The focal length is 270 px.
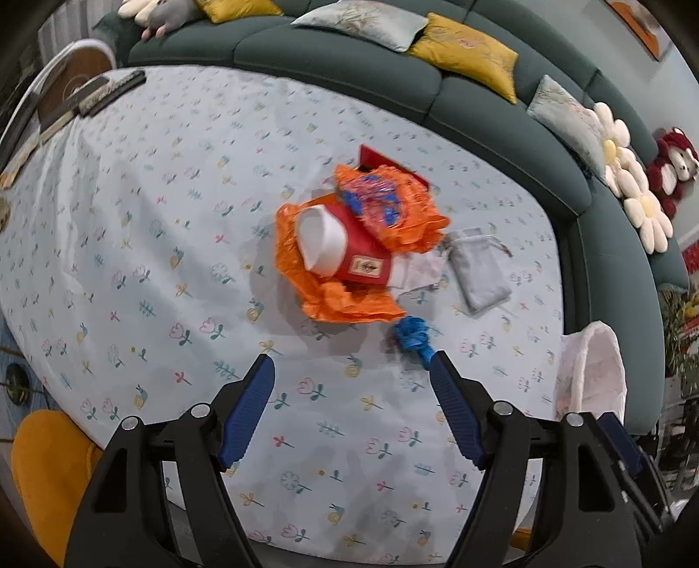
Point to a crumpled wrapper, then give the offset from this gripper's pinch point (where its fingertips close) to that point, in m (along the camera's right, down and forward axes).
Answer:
[349,301], offset (0.000, -0.023, 0.054)

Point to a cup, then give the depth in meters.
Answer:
(344, 249), 0.193 meters

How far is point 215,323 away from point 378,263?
0.15 m

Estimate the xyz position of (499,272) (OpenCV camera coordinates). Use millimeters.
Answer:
(189, -14, 303)

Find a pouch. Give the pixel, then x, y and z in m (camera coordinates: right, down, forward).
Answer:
[478, 272], at (0.150, -0.013, 0.289)

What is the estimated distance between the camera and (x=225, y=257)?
0.768 ft

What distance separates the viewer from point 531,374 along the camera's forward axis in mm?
261

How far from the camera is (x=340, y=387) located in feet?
0.70

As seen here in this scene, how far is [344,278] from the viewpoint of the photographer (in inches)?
8.12

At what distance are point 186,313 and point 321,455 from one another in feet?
0.55

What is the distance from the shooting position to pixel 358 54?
0.61 meters

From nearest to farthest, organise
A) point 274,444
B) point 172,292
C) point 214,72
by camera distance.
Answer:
point 274,444
point 172,292
point 214,72

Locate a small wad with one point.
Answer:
[413, 334]

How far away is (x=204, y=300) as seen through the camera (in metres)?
0.21

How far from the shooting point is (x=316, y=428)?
0.642 feet

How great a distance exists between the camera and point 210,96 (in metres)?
0.33

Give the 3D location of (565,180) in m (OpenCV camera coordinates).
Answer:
(0.754, -0.364, 0.666)

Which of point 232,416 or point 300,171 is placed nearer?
point 232,416

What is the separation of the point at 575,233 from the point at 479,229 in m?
0.79

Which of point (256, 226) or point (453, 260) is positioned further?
point (453, 260)

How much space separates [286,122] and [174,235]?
0.743ft

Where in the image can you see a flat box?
(393,164)
